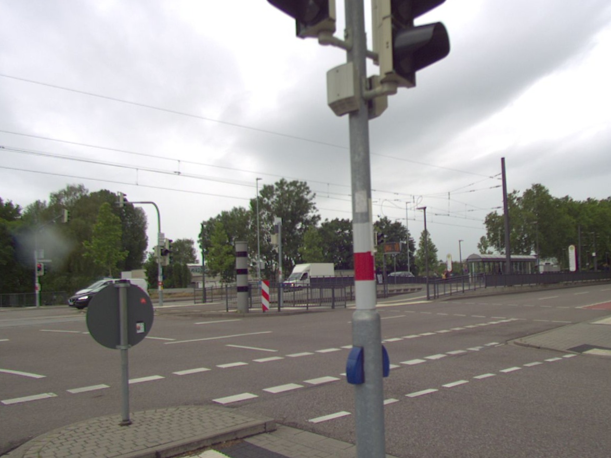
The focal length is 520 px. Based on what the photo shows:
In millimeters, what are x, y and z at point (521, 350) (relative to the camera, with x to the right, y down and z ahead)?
(4173, 2275, 9576)

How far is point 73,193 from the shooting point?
7108cm

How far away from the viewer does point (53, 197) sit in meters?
71.9

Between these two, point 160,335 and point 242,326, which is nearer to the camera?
point 160,335

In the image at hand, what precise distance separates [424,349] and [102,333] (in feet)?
29.1

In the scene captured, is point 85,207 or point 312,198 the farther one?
point 312,198

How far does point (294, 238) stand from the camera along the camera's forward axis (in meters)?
77.7

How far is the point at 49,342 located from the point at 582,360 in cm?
1132

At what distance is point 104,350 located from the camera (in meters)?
10.8

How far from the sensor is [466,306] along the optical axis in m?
22.1

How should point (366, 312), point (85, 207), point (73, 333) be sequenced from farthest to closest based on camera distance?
1. point (85, 207)
2. point (366, 312)
3. point (73, 333)

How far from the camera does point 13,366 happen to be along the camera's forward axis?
30.1 ft

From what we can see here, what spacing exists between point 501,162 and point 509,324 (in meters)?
22.7

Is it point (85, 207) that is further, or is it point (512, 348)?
point (85, 207)

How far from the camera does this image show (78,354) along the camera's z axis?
10.4m

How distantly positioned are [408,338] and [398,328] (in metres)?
2.39

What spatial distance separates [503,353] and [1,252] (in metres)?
66.0

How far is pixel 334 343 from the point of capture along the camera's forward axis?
11106 mm

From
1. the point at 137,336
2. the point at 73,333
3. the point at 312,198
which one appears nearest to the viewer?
the point at 137,336

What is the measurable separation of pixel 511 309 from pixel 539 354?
11.9 metres

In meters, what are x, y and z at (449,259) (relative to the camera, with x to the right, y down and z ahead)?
(14.79, 3.05, 51.86)

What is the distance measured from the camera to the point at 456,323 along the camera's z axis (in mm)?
15110

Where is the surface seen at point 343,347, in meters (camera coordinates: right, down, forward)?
(0.80, 2.35, 10.49)
